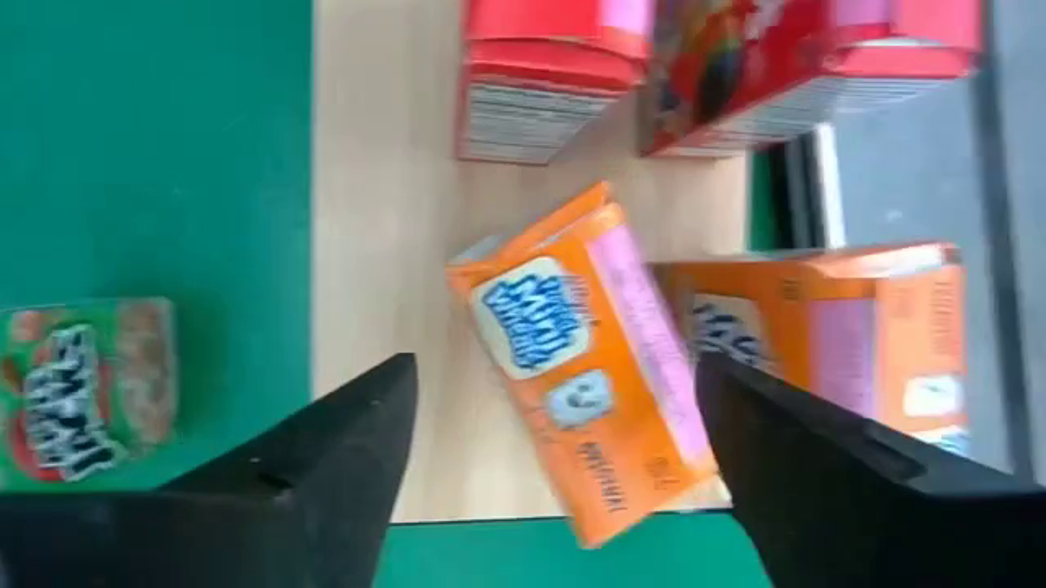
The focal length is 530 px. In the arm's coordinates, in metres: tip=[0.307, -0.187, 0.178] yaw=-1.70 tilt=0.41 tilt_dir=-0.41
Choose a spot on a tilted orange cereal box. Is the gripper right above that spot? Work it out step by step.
Tilted orange cereal box: pixel (582, 368)
Going straight down, the gripper lands at: (565, 378)
Offset right in the picture ~ 0.004 m
Offset up in the picture ~ 0.002 m
Picture right, in the arm's axes = (cos(yaw), sin(yaw)) = (cos(-1.70), sin(-1.70)) = (-0.129, -0.992)
Picture up, in the arm's axes = (-sin(yaw), cos(yaw)) = (0.992, -0.129)
Move = offset right * picture right + offset up * picture up = 0.004 * (-0.129, -0.992) + 0.002 * (0.992, -0.129) = (0.001, -0.004) m
Target = tip + move = (0.307, -0.187) + (0.001, -0.004) = (0.308, -0.191) m
Distance to move = sqrt(0.001**2 + (-0.004)**2) = 0.004 m
Lined up (within 0.02 m)? 0.004 < 0.02, so yes
